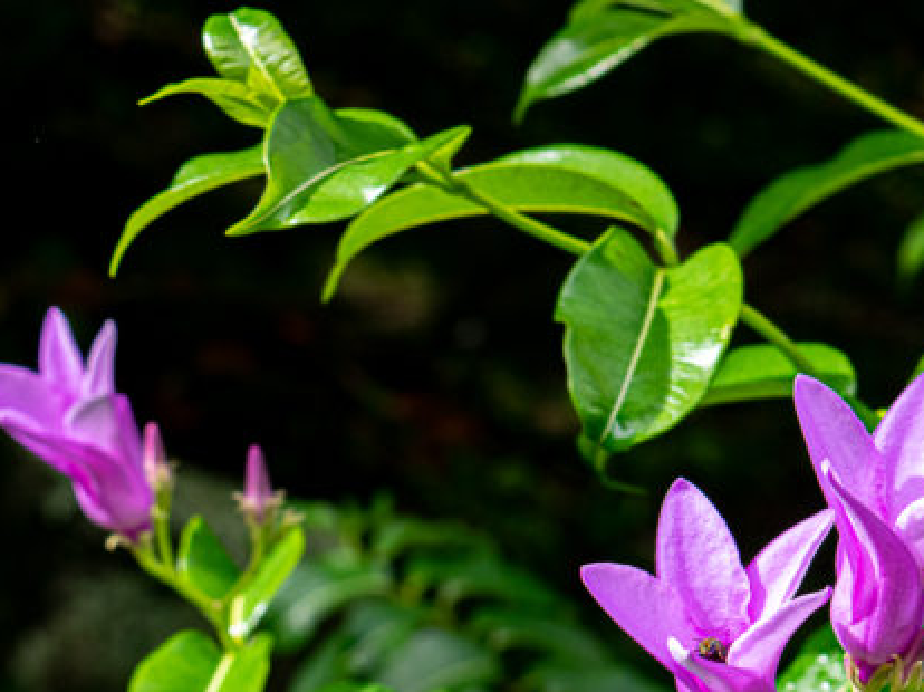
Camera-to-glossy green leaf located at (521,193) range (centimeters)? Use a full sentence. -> From the viewpoint of this photo, the glossy green leaf located at (521,193) is 40.7 centimeters away.
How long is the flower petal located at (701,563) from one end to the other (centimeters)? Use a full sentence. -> In the real world, the longest dimension of the flower petal located at (701,563) is about 2.8 centimeters.
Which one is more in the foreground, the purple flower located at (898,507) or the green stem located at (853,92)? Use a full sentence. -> Between the purple flower located at (898,507) and the green stem located at (853,92), the lens is nearest to the purple flower.
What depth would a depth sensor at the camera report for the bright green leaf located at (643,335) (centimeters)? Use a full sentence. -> The bright green leaf located at (643,335) sits 36.3 centimeters from the camera.
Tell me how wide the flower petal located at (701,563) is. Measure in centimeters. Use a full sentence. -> For the flower petal located at (701,563), the width is 1.4 centimeters.
